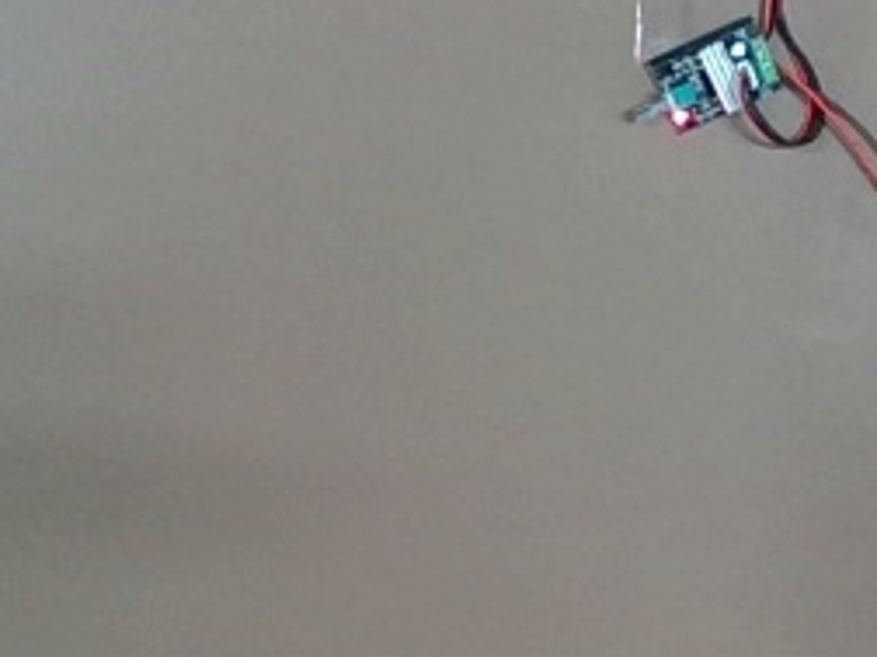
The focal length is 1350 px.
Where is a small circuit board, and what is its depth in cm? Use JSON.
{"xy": [704, 81], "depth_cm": 58.6}
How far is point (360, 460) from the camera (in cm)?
60.4
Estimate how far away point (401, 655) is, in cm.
61.2
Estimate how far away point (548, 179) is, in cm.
59.5
